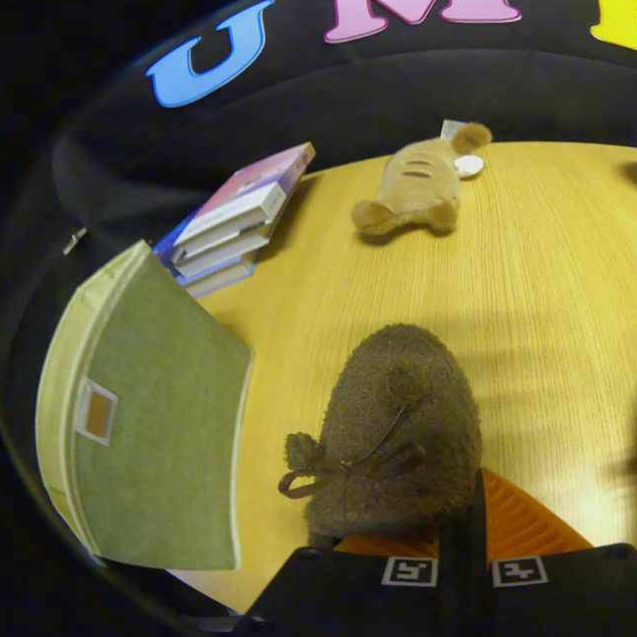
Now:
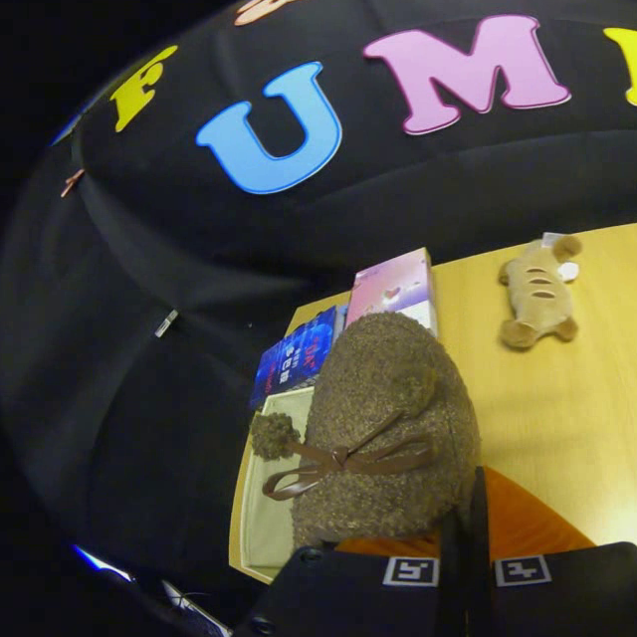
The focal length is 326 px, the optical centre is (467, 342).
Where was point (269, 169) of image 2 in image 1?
[189, 84]
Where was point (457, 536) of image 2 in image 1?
on the gripper
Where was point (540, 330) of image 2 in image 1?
[402, 215]
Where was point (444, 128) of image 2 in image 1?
[366, 37]
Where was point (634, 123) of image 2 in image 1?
[594, 54]
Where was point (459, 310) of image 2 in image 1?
[330, 206]
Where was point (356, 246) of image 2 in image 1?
[251, 150]
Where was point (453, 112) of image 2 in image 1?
[380, 23]
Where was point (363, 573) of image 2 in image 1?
on the gripper
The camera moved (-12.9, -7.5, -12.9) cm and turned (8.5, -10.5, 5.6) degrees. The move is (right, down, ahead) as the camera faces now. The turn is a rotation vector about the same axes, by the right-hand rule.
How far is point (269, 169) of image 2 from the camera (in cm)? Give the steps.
Same point in image 1: (189, 84)
Lens distortion: too large to triangulate
Depth by eye ≈ 52.7 cm
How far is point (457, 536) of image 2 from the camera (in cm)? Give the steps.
Same point in image 1: it moves with the camera, so can't triangulate
Depth by eye ≈ 8.5 cm
